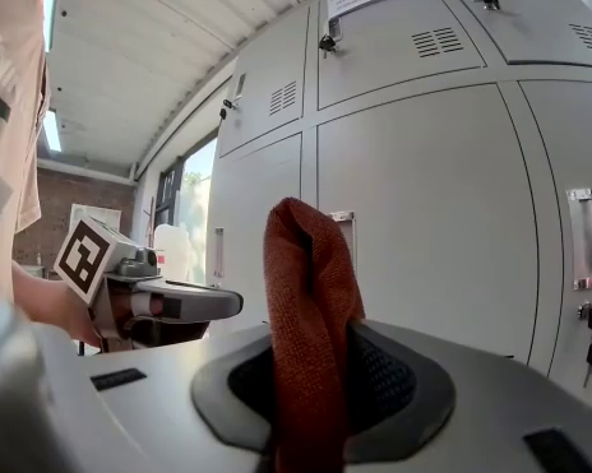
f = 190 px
Please tell me the depth of the spot at pixel (440, 75) as seen from the camera. [m] A rough figure will do. Tell me briefly. Answer: 0.16 metres.
What is the distance between the camera and the spot at pixel (323, 167)? [m] A rough figure will do. Tell me briefly. Answer: 0.27 metres.
Compare the depth of the spot at pixel (181, 231) and the spot at pixel (399, 193). Which is farther? Answer in a sentence. Answer: The spot at pixel (181, 231) is deeper.
Estimate, in the real 3D scene, the distance from the spot at pixel (323, 167) to the spot at pixel (443, 182). [m] A rough figure will do. Answer in a sentence. Answer: The distance is about 0.16 metres.
